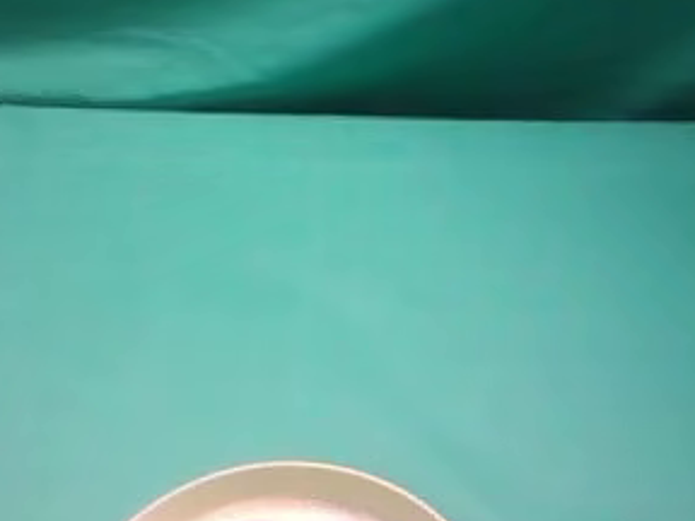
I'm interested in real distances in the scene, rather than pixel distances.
The distance from pixel [664, 235] to pixel [534, 227] is 0.07 meters.
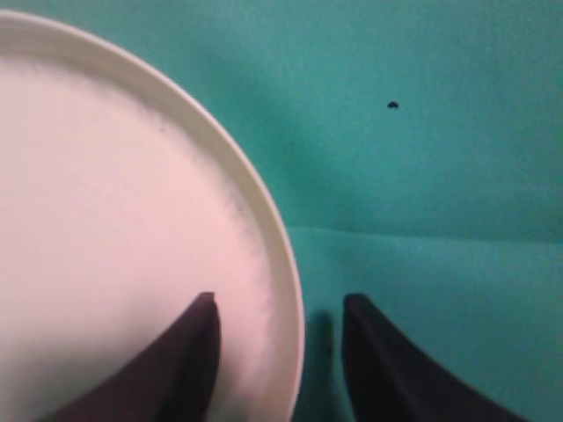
The distance from pixel [412, 362] to pixel [127, 382] is 0.05 meters.
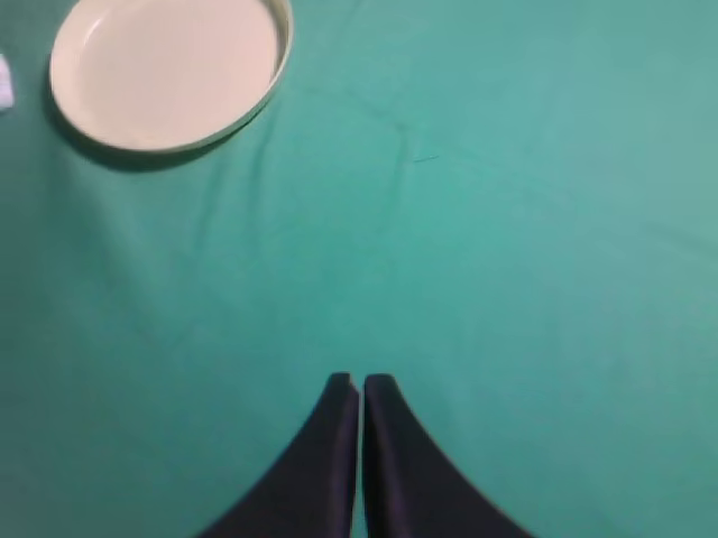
The distance from pixel [187, 242] to pixel [307, 379] is 0.14 meters.
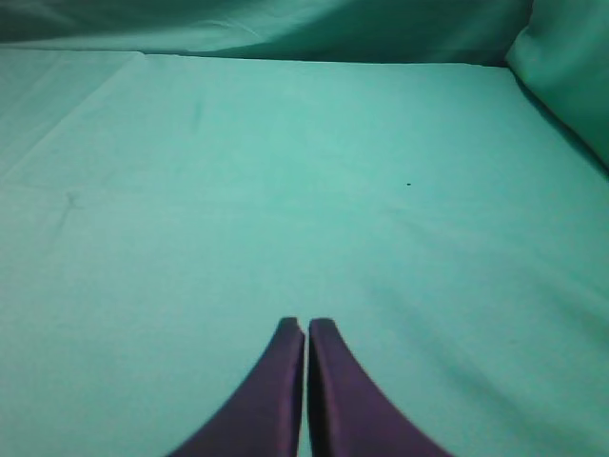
The distance from pixel [56, 208] to pixel [160, 344] is 0.17 meters.
